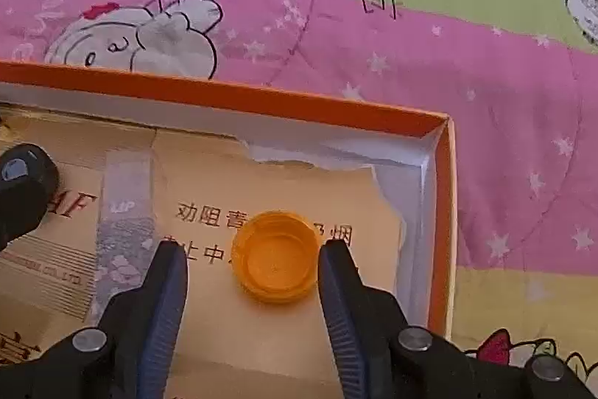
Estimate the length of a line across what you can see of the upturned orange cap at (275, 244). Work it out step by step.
True size ≈ 3.2 cm
Opposite edges: (269, 304), (280, 210)
Apparent size = √((280 - 269)² + (304 - 210)²) = 95 px
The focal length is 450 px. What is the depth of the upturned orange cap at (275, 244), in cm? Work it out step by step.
Depth = focal length · true size / apparent size = 450 · 3.2 / 95 = 15.2 cm
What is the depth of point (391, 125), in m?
0.151
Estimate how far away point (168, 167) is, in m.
0.176
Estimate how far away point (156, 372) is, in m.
0.080
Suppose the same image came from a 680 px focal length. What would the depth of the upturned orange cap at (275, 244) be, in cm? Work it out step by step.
Depth = focal length · true size / apparent size = 680 · 3.2 / 95 = 22.9 cm
